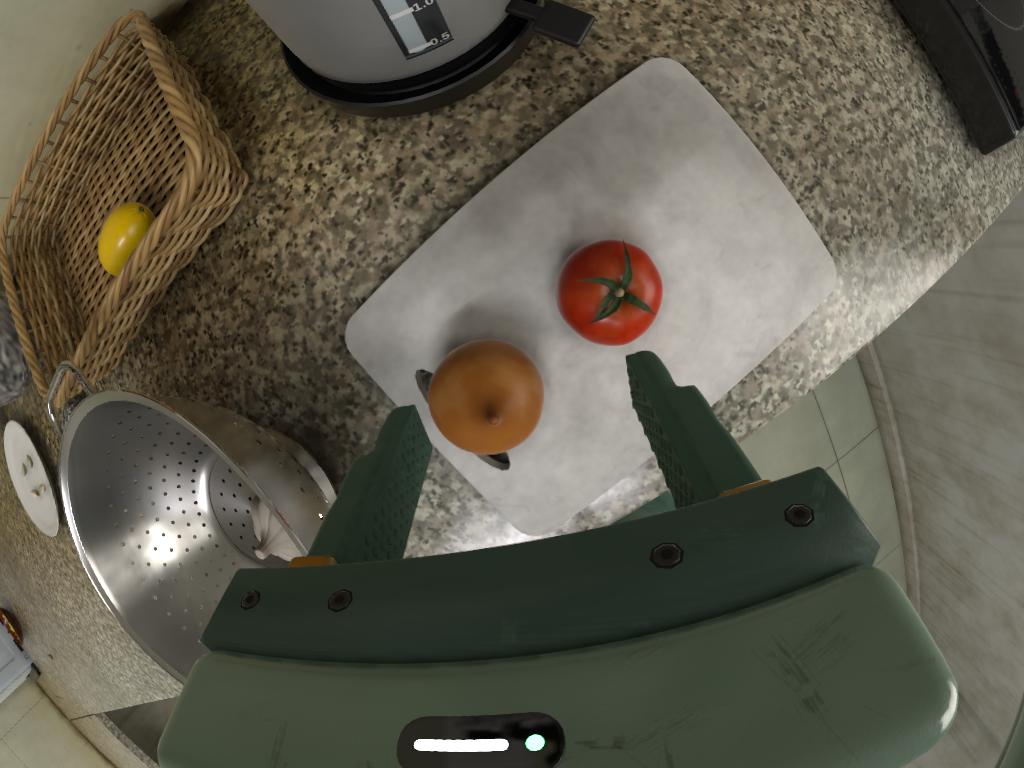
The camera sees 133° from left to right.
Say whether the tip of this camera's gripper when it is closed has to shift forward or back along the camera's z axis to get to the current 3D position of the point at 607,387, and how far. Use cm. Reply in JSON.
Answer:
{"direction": "forward", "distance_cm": 10.5}

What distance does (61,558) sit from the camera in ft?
1.23

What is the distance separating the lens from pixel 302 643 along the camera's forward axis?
54 mm

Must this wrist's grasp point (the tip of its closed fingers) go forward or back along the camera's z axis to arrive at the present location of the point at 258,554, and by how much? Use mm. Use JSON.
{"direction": "forward", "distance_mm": 78}

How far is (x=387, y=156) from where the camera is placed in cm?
24.6

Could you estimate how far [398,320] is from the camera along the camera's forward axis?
10.11 inches

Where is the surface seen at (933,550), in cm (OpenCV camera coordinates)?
(149.2, 58.9, 97.1)

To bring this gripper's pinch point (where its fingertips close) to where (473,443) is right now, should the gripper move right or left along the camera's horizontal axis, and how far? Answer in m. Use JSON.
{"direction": "left", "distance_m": 0.023}

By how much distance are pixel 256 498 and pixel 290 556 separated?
0.04m

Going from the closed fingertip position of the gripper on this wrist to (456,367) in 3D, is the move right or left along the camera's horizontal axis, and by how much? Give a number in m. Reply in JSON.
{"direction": "left", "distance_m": 0.031}

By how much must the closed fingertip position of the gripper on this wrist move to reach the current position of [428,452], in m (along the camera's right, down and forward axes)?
(-0.034, 0.017, 0.002)

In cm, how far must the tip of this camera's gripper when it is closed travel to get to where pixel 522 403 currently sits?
6.3

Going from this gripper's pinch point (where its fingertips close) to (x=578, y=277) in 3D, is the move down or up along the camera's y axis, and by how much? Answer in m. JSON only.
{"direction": "up", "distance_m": 0.058}

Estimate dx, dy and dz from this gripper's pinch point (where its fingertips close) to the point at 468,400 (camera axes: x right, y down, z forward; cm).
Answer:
(-2.5, 0.1, 5.6)

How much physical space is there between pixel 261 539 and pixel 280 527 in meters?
0.02

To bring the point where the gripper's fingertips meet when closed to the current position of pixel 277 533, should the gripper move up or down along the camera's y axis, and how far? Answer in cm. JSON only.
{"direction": "down", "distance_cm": 8.8}

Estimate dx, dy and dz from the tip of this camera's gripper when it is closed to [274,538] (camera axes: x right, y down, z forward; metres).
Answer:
(-0.155, 0.091, 0.088)

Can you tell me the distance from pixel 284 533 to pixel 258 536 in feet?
0.09

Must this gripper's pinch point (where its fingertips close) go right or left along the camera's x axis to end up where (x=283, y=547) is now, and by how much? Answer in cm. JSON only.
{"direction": "left", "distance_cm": 15.1}

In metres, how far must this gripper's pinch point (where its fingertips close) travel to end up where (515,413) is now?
0.06
